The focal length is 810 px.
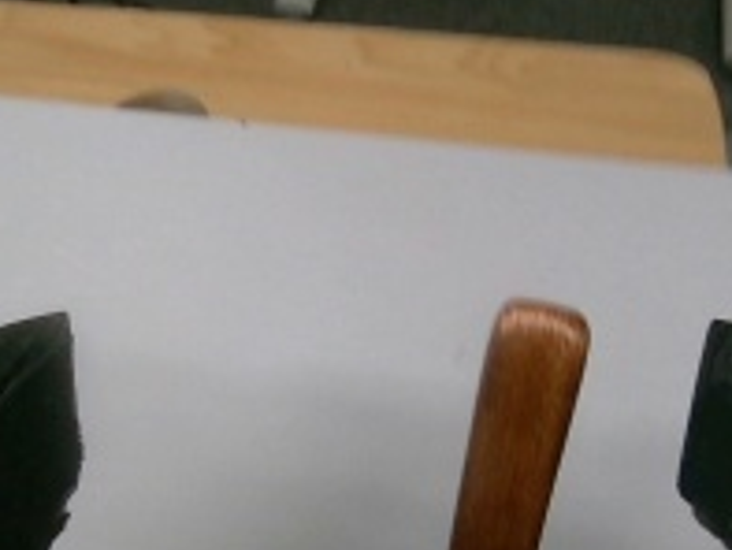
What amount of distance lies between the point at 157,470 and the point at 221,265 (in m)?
0.083

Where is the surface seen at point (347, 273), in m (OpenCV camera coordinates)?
(-0.007, 0.000, 0.294)

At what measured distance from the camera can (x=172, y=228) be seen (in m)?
0.307

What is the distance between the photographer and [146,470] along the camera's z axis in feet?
0.799

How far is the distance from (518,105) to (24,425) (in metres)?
0.337

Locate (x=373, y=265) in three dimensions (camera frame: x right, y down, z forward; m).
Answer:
(0.002, -0.003, 0.296)

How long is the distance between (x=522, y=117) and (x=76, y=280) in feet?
0.693

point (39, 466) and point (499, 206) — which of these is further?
point (499, 206)

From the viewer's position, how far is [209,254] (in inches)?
11.76

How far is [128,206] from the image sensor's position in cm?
31.4

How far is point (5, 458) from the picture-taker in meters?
0.073

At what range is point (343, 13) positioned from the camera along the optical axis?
1524mm

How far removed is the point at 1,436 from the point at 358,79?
1.123ft

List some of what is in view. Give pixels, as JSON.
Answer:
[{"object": "spoon handle", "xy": [507, 496]}]

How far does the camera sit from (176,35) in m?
0.419

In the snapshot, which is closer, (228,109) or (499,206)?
(499,206)

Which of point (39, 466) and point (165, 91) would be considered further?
point (165, 91)

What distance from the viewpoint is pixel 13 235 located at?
30.3 centimetres
